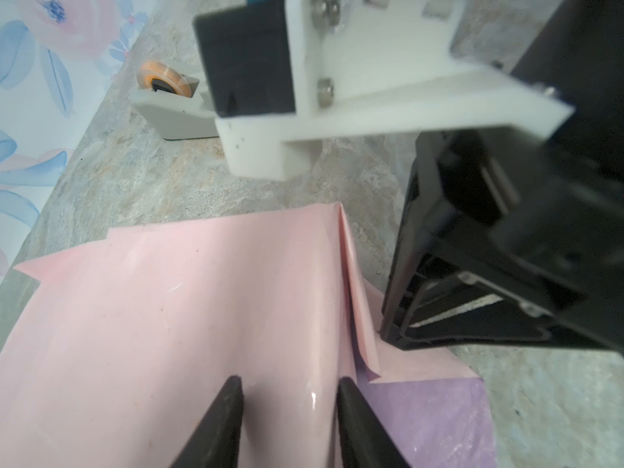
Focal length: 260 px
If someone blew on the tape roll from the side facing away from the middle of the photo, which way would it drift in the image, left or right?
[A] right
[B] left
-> [A] right
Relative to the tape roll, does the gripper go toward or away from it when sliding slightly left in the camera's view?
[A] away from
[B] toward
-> [B] toward
